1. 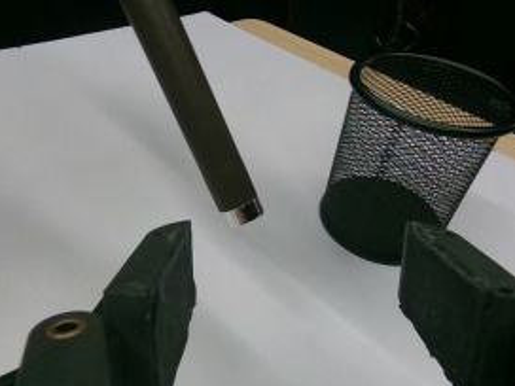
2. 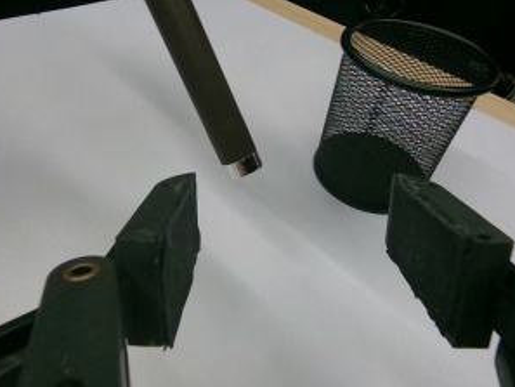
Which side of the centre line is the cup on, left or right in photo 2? right
